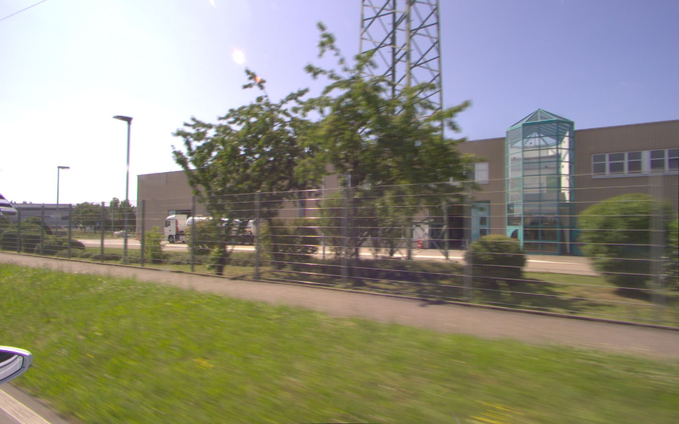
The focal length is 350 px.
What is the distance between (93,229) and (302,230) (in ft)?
25.3

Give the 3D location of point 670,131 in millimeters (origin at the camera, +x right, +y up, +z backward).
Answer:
(25685, 6503, -26994)

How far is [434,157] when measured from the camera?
24.7 ft

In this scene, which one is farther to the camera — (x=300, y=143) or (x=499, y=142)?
(x=499, y=142)

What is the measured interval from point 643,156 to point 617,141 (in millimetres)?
2059

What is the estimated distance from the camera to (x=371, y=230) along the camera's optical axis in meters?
12.2

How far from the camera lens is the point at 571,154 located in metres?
29.9

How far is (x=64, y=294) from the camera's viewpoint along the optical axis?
653 centimetres

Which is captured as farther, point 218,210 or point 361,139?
point 218,210

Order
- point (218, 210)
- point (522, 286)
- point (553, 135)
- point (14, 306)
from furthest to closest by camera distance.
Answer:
point (553, 135) → point (218, 210) → point (522, 286) → point (14, 306)

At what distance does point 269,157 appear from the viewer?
408 inches

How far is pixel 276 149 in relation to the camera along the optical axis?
35.0 ft

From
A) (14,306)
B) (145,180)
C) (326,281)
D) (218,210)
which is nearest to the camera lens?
(14,306)

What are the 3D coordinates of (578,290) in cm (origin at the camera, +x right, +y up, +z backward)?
(521, -153, -760)

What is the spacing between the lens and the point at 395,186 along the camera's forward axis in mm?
9443

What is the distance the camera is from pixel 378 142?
870 cm

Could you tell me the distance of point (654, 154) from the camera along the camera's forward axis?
27.5 metres

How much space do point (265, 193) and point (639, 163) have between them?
32.0m

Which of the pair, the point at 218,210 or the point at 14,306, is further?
the point at 218,210

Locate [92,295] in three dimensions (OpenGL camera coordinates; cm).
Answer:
(-458, -137, -642)

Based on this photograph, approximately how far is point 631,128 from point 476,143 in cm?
1178

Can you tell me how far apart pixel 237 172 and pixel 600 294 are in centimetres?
976

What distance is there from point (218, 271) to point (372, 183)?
504 cm
